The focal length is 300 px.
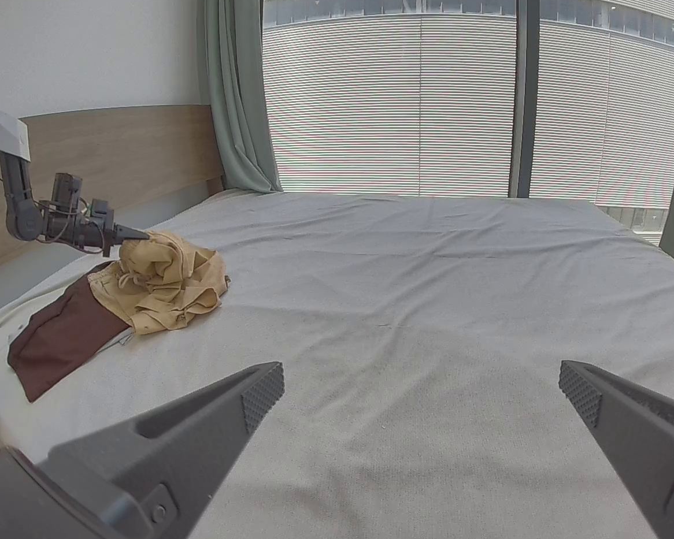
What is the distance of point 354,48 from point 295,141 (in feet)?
1.890

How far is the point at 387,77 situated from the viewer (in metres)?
1.273

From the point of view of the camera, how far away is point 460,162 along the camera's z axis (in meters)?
1.364

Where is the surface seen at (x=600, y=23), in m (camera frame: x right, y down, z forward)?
(1.182, -1.138, 0.729)

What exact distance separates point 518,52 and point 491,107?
311mm

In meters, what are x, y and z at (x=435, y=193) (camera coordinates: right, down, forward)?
(0.507, -0.395, 1.469)

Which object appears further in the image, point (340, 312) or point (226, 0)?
point (226, 0)

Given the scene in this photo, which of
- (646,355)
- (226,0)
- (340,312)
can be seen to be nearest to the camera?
(646,355)

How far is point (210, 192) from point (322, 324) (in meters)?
1.334

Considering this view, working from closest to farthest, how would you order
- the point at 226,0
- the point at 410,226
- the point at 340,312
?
the point at 340,312, the point at 410,226, the point at 226,0

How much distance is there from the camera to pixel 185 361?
1.739ft

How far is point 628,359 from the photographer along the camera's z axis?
33.6cm

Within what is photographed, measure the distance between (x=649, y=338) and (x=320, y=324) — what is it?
2.041 ft

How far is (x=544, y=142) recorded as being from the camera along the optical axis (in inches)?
43.07

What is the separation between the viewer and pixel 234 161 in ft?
4.907

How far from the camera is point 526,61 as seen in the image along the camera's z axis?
941 millimetres

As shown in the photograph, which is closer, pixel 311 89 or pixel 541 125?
pixel 541 125

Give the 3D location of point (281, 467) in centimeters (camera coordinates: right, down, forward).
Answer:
(-7.7, 23.9, 34.6)

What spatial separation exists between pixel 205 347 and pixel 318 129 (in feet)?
4.161

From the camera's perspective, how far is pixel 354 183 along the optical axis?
1558 mm

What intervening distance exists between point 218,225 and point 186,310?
0.590 meters

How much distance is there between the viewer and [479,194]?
1.409 meters

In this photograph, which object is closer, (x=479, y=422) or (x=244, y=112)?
(x=479, y=422)
